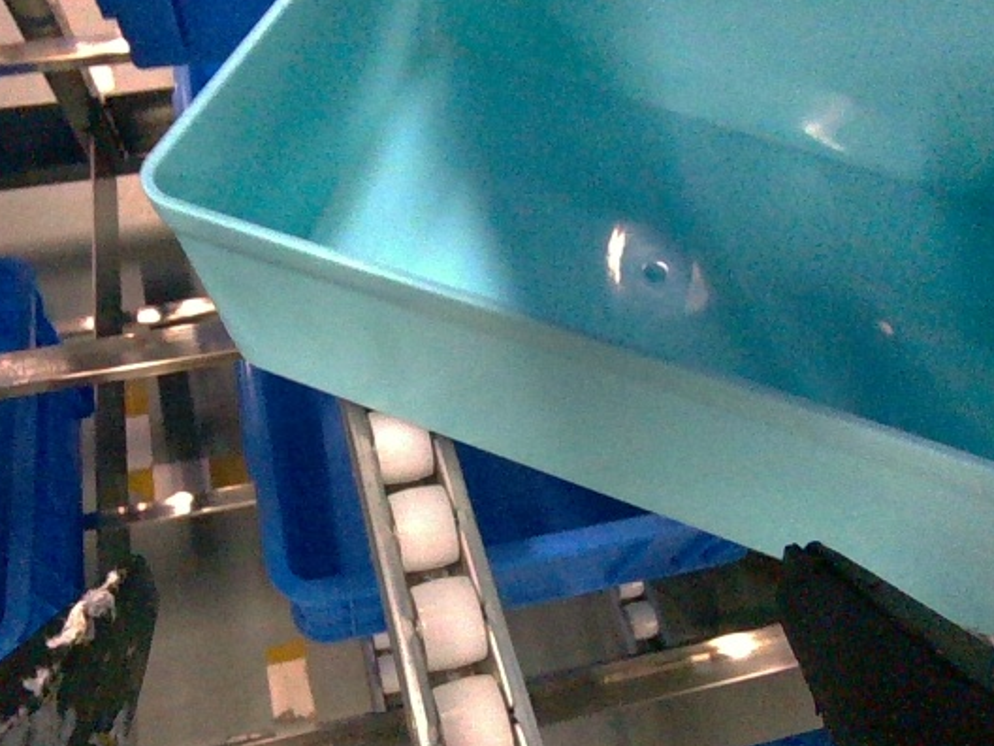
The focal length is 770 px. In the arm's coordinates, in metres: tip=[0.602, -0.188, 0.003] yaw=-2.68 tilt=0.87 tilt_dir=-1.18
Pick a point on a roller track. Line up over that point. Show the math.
Roller track: at (441, 637)
Where the gripper would land: (404, 629)
Gap right in the image ≈ 0.012 m
Gap up in the image ≈ -0.003 m
Image right, in the arm's axes = (cos(yaw), sin(yaw)) = (cos(-2.68), sin(-2.68)) = (-0.895, -0.445)
Image up, in the arm's axes = (-sin(yaw), cos(yaw)) = (0.445, -0.895)
Move = gap right · image right + gap up · image up = 0.012 · (-0.895, -0.445) + (-0.003) · (0.445, -0.895) = (-0.012, -0.003) m
Target = tip + move = (0.602, -0.188) + (-0.012, -0.003) = (0.590, -0.191) m
Distance to move = √((-0.012)² + (-0.003)²) = 0.012 m
Lined up before moving (within 0.02 m)? 0.012 < 0.02, so yes
